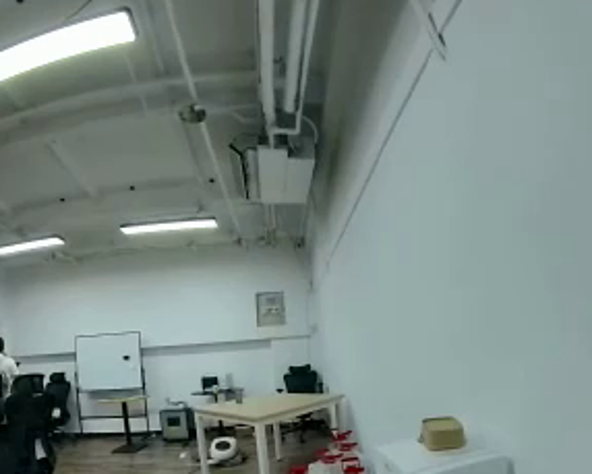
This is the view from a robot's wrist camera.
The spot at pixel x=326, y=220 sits 3.69 meters from the camera.
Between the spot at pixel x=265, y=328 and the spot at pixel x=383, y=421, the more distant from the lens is the spot at pixel x=265, y=328.
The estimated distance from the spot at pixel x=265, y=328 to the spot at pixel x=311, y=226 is 1.89 meters.
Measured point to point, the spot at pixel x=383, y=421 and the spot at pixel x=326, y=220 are 2.47 meters apart.
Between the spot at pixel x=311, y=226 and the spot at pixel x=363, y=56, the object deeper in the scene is the spot at pixel x=311, y=226.
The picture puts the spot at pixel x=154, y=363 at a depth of 4.92 meters.
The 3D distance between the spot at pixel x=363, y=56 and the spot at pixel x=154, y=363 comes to 5.22 meters.
